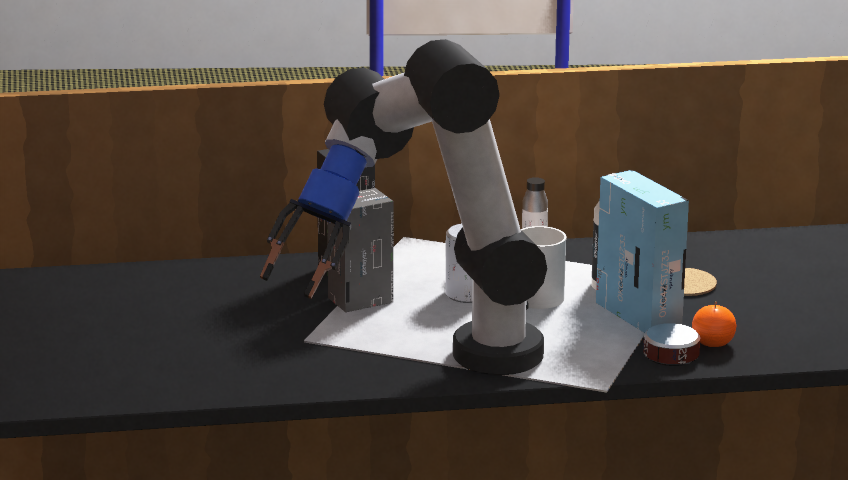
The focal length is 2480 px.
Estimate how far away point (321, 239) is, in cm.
403.5
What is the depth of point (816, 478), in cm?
463.6
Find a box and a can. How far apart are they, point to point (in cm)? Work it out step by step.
Box: at (641, 250), depth ≈ 380.4 cm
Can: at (671, 344), depth ≈ 373.2 cm
Gap in the image plane ≈ 14.6 cm
Depth gap = 380.4 - 373.2 = 7.2 cm
Total distance = √(gap in the image plane² + depth gap²) = √(14.6² + 7.2²) = 16.3 cm
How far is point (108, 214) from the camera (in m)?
4.22
